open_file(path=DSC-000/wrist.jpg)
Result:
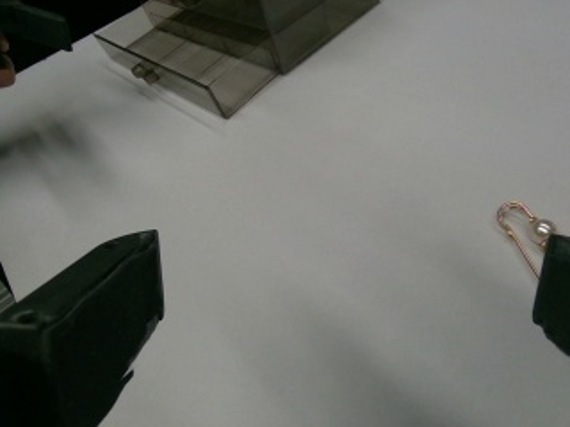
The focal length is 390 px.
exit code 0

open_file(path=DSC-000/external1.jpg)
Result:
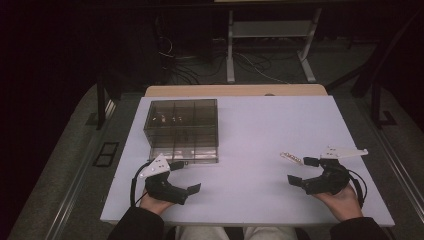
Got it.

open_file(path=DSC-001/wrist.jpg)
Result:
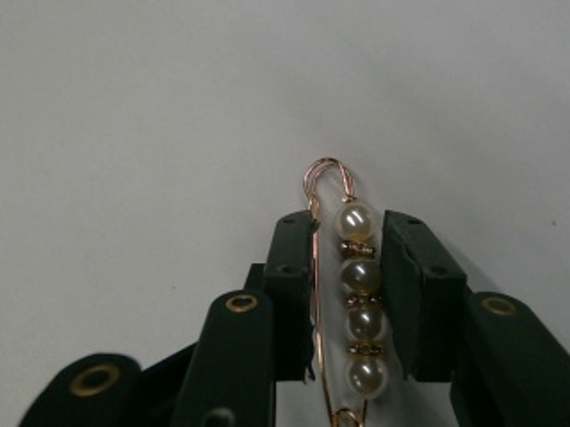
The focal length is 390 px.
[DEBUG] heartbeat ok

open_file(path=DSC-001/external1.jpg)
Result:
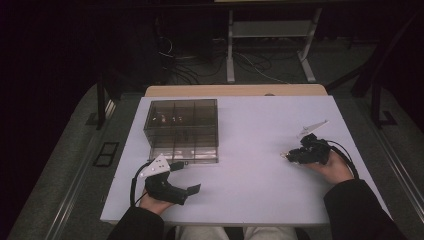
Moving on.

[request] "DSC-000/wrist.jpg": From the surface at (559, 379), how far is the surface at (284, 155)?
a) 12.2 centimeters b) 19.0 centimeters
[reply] b
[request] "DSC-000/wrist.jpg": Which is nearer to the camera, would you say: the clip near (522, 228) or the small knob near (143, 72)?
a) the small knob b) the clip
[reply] b
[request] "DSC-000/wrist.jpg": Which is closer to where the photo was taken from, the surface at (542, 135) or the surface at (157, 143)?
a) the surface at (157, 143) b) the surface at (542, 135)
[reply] b
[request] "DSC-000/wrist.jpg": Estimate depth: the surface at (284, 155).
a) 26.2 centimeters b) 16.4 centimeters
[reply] a
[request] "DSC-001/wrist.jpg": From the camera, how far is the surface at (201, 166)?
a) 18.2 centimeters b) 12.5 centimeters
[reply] b
